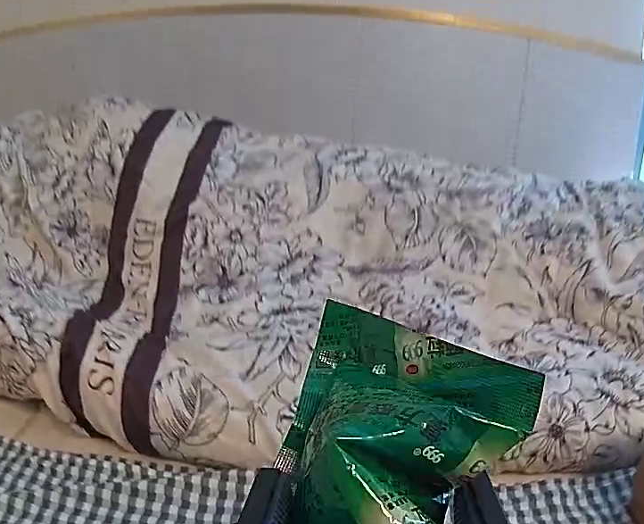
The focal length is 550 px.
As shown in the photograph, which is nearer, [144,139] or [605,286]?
[605,286]

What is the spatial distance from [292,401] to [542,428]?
0.280m

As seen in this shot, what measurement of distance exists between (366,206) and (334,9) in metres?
0.621

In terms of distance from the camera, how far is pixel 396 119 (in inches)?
50.37

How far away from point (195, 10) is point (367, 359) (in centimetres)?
132.1

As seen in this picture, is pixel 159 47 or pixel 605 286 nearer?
pixel 605 286

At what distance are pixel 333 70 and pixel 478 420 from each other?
125.2 cm

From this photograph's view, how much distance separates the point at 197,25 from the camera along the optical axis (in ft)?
4.073

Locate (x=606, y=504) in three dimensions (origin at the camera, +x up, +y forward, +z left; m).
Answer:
(-0.259, 0.502, -0.312)

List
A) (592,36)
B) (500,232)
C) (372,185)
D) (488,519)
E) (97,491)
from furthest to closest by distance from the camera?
(592,36), (372,185), (500,232), (97,491), (488,519)

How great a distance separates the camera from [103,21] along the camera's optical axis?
124.6cm

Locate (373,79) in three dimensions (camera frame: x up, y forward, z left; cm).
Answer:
(43.7, 125.7, -11.4)

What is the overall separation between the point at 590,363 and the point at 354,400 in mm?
610

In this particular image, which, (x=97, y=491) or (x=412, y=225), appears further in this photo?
(x=412, y=225)

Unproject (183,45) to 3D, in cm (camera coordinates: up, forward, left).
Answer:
(54.0, 125.7, 34.4)

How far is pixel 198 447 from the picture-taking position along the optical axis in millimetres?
556

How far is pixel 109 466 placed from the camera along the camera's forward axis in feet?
1.811

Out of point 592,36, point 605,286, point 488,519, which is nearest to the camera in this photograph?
point 488,519

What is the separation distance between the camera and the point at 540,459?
1.807ft

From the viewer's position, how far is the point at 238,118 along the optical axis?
1299mm

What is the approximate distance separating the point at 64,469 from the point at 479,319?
558 millimetres

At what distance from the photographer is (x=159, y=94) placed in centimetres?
129.0

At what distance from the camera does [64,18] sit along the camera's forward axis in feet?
4.108
